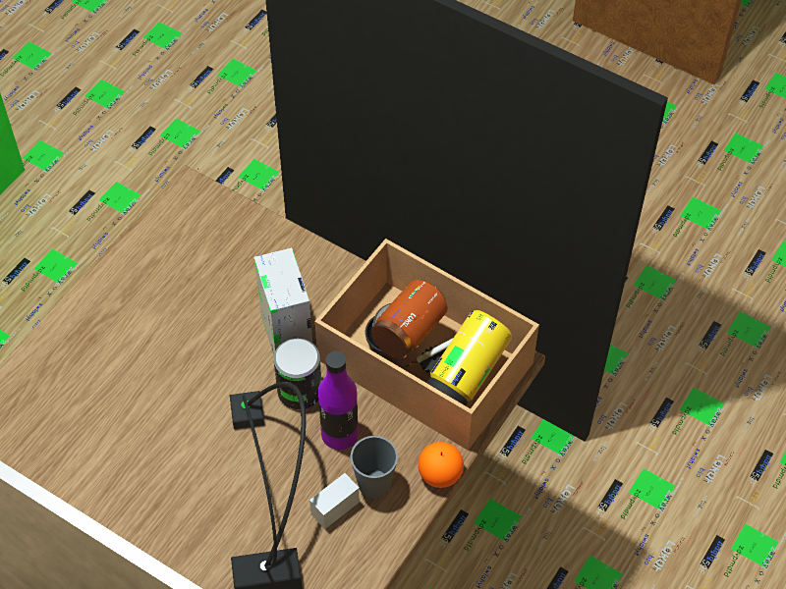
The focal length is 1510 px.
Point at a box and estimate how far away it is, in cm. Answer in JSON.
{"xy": [282, 297], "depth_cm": 238.3}
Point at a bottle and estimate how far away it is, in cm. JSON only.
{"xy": [338, 404], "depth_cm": 231.1}
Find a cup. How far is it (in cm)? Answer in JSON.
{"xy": [373, 465], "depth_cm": 239.4}
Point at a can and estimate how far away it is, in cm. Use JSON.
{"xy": [298, 372], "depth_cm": 238.1}
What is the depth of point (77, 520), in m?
2.031
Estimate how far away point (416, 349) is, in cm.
253.1
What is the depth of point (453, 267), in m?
3.062
